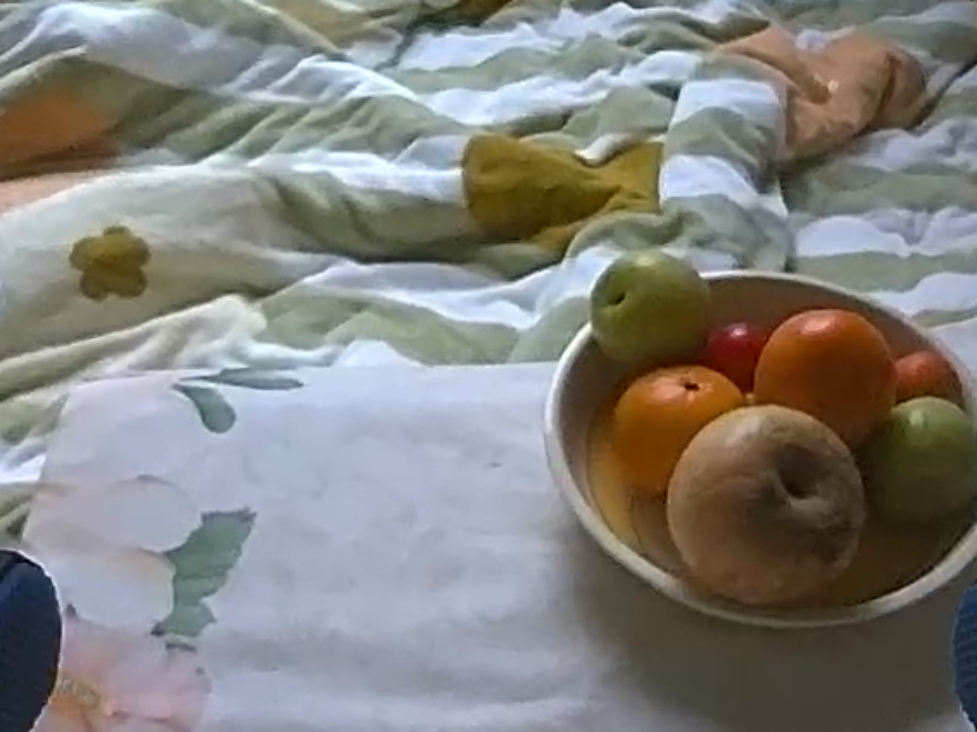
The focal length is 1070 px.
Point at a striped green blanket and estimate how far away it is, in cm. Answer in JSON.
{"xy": [209, 221], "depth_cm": 84.6}
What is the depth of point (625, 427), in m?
0.424
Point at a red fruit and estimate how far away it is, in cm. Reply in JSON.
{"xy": [739, 347], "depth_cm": 44.9}
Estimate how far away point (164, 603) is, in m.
0.400
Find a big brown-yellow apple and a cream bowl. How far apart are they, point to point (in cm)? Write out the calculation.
Big brown-yellow apple: pixel (765, 503), depth ≈ 34.7 cm
Cream bowl: pixel (972, 534), depth ≈ 38.7 cm
Difference across the image ≈ 10.2 cm
Depth difference = 38.7 − 34.7 = 4.0 cm
Total distance = √(difference across the image² + depth difference²) = √(10.2² + 4.0²) = 11.0 cm
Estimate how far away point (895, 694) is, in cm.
36.7
